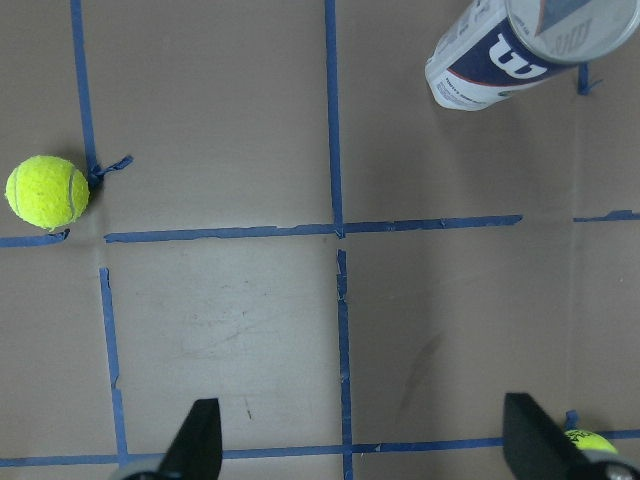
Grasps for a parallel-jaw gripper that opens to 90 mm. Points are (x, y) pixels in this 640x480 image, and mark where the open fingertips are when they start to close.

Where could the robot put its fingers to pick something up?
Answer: [[46, 144], [60, 239]]

